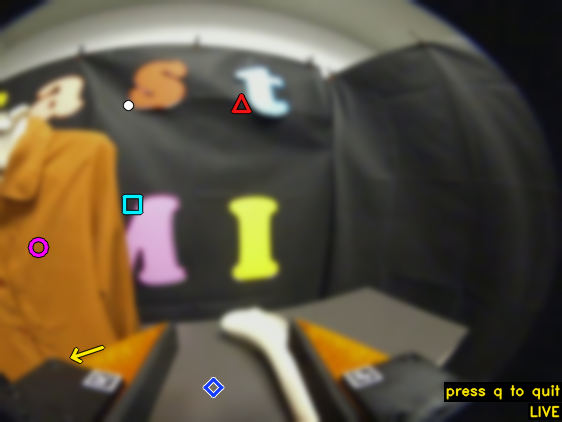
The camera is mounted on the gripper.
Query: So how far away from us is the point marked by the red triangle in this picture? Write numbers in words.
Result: Thirty inches
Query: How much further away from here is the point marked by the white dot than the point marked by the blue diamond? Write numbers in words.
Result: Fifteen inches
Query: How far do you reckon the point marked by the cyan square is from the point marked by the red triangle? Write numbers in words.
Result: Twenty-two inches
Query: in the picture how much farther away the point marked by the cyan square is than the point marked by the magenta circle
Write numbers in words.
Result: Eighteen inches
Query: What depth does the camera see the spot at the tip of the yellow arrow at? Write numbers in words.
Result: Five inches
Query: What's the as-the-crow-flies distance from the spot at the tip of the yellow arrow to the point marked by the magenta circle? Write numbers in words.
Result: Seven inches
